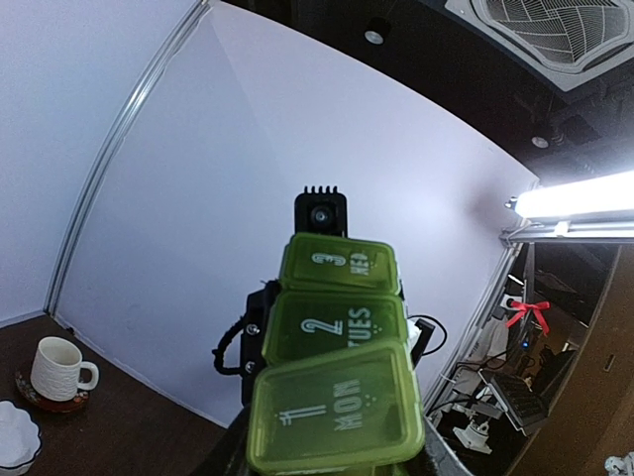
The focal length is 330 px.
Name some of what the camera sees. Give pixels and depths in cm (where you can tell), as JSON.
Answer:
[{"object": "mug", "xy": [59, 368], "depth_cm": 42.9}, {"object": "pill box", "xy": [337, 347]}]

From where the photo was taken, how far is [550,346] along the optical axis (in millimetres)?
3110

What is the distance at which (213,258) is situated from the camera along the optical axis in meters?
0.746

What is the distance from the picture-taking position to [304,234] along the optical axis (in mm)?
118

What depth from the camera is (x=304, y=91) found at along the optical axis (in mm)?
753

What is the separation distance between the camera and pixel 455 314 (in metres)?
0.774

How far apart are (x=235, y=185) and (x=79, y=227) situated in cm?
44.6

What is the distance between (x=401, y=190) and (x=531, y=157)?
2.697 meters

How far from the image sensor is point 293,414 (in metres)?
0.064

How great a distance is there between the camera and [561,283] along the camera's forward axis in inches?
163.23

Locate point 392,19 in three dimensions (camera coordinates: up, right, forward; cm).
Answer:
(162.3, 47.6, 195.9)

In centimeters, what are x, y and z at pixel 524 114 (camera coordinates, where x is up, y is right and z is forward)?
(109.5, 163.1, 225.8)

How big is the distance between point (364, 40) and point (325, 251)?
9.041ft

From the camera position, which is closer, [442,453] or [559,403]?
[442,453]

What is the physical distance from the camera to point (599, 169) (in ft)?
6.817

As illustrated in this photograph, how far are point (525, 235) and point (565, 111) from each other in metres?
2.079

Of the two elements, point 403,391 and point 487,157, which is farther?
point 487,157
